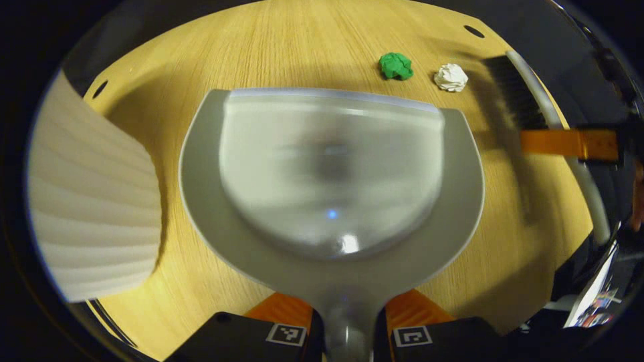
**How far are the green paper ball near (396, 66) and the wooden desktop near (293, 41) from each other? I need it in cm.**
Best guess: 15.7 cm.

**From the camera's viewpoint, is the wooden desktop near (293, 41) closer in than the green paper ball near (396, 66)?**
no

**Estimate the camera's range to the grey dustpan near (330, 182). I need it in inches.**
The grey dustpan near (330, 182) sits about 6.3 in away.

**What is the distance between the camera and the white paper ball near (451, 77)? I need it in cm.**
The depth is 20.7 cm.

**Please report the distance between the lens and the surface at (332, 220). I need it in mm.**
That's 152 mm.

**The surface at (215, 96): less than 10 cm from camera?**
no

